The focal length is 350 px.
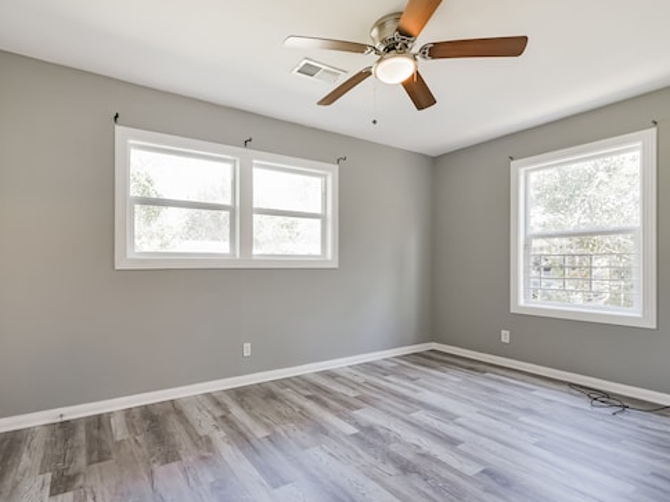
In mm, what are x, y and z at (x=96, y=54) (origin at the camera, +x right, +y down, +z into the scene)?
(-1709, -1399, 2359)

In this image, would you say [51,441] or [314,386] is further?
[314,386]

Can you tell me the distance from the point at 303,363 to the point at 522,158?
3302mm

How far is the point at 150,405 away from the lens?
2.66 meters

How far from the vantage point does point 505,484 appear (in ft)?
6.35

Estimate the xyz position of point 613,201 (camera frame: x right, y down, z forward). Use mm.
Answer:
(2571, -455, 3614)

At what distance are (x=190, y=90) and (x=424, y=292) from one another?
147 inches

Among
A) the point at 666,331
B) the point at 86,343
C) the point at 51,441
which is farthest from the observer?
the point at 666,331

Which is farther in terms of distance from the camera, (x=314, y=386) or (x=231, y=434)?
(x=314, y=386)

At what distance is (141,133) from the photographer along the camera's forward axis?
2764mm

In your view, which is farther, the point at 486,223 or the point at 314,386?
the point at 486,223

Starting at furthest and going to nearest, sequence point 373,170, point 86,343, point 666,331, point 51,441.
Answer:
1. point 373,170
2. point 666,331
3. point 86,343
4. point 51,441

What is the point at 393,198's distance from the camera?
4.63m

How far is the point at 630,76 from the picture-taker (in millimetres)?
3066

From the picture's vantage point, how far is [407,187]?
4.79 metres

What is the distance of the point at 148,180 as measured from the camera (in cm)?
285

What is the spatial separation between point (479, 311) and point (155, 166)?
3974 millimetres

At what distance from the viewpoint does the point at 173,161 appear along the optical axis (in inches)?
118

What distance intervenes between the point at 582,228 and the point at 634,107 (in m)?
1.12

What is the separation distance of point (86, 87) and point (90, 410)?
249cm

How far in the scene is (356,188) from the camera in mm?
4250

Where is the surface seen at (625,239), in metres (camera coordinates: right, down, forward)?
(2.61, -0.09, 3.53)

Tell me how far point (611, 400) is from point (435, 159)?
330 centimetres
